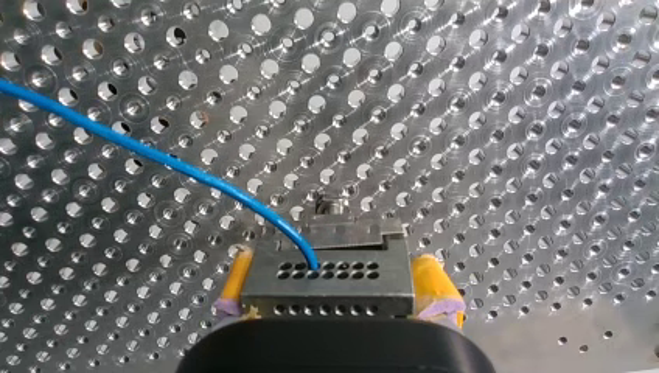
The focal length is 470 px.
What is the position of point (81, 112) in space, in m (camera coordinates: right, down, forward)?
(-0.124, -0.043, 0.233)

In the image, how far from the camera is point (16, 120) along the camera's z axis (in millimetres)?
234

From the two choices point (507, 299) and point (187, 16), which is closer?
point (187, 16)

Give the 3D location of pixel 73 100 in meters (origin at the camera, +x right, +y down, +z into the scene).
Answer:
(-0.126, -0.049, 0.231)

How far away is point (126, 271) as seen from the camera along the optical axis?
0.906 feet

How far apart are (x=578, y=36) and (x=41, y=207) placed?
0.944 ft

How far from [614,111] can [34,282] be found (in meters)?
0.33

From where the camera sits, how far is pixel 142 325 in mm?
293

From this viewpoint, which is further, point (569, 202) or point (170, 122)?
point (569, 202)

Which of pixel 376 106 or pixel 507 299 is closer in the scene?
pixel 376 106

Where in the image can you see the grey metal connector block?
(327, 269)

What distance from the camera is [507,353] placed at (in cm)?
30.9

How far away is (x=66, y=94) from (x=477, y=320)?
0.869 ft

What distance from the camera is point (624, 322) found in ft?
0.98

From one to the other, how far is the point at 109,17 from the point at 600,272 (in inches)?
11.74

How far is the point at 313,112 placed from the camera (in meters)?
0.23

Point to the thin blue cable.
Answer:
[117, 139]

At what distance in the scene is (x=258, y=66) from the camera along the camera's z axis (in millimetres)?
224

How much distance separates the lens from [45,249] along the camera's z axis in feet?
0.88

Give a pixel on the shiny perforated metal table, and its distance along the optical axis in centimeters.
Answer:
(504, 117), 23.7 centimeters
